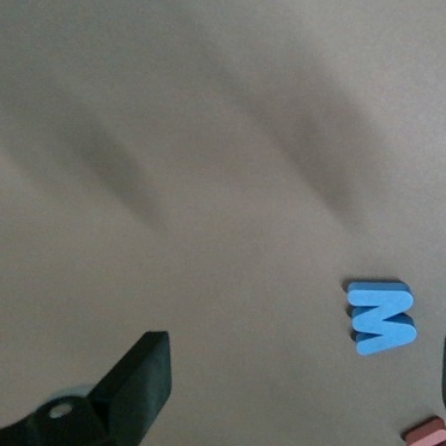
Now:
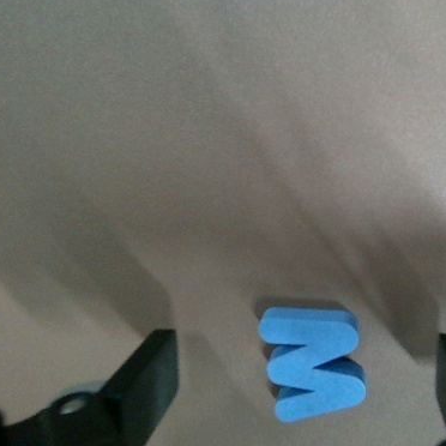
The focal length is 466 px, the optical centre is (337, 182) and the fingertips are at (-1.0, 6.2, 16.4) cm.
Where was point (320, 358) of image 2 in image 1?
[387, 314]
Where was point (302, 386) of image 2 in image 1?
[375, 332]
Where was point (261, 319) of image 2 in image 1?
[347, 291]
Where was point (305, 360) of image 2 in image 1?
[377, 316]
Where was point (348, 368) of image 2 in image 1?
[405, 320]
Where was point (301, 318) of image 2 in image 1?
[374, 289]
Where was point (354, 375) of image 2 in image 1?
[409, 324]
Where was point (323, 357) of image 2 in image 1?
[389, 313]
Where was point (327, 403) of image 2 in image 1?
[391, 342]
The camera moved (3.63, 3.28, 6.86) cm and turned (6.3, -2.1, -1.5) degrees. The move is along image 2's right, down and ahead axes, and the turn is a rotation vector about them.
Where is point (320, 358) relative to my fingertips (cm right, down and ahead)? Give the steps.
Same point in image 1: (387, 314)
Lens distortion: small
With the camera's turn undone = (387, 314) rotated by (-6.3, 2.1, 1.5) degrees = (402, 374)
Parallax in x = 402 − 320 = 82 px
Pixels from centre = 402 − 337 = 65 px
Depth = (focal length × move right − pixels from centre × move ahead) ÷ parallax = (466 × 3.63 − 65 × 6.86) ÷ 82 = (1691.58 − 445.9) ÷ 82 = 1245.68 ÷ 82 = 15.2 cm
Right of the camera = (x − centre x) × depth ÷ focal length = (320 − 337) × 15.2 ÷ 466 = -0.6 cm
Down from the camera = (y − centre y) × depth ÷ focal length = (358 − 182) × 15.2 ÷ 466 = 5.7 cm
From the fingertips = (right, down, depth) − fingertips = (-0.6, 5.7, 15.2) − (-1.0, 6.2, 16.4) = (0.4, -0.5, -1.2) cm
Between the fingers? yes
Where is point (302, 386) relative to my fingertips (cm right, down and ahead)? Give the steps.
Same point in image 1: (375, 332)
Lens distortion: small
With the camera's turn undone = (375, 332) rotated by (-6.3, 2.1, 1.5) degrees = (389, 393)
Parallax in x = 389 − 302 = 87 px
Pixels from centre = 389 − 337 = 52 px
Depth = (focal length × move right − pixels from centre × move ahead) ÷ parallax = (466 × 3.63 − 52 × 6.86) ÷ 87 = (1691.58 − 356.72) ÷ 87 = 1334.86 ÷ 87 = 15.3 cm
Right of the camera = (x − centre x) × depth ÷ focal length = (302 − 337) × 15.3 ÷ 466 = -1.1 cm
Down from the camera = (y − centre y) × depth ÷ focal length = (386 − 182) × 15.3 ÷ 466 = 6.7 cm
From the fingertips = (right, down, depth) − fingertips = (-1.1, 6.7, 15.3) − (-1.0, 6.2, 16.4) = (-0.1, 0.5, -1.1) cm
Between the fingers? yes
